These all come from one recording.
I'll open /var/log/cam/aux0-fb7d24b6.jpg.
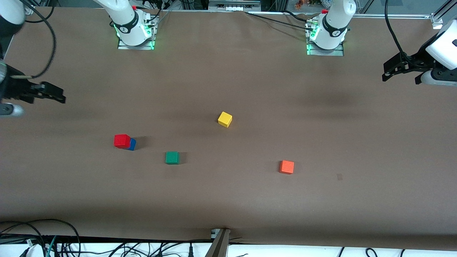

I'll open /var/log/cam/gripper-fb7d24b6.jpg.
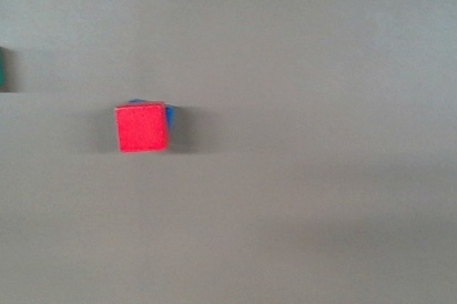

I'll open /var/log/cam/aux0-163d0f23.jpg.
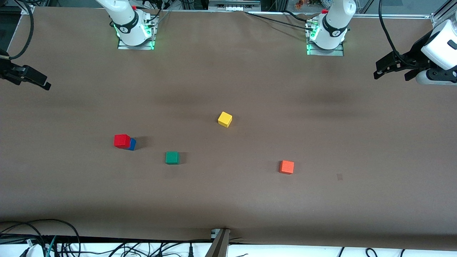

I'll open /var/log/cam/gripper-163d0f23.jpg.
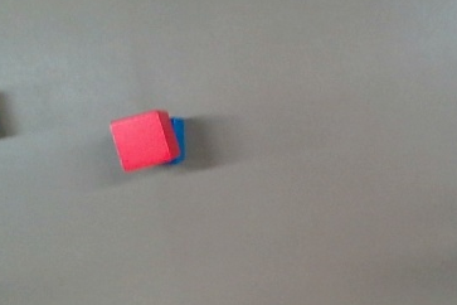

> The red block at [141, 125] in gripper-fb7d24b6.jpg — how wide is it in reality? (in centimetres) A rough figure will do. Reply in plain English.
Measured across, the red block at [141, 125] in gripper-fb7d24b6.jpg comes to 5 centimetres.
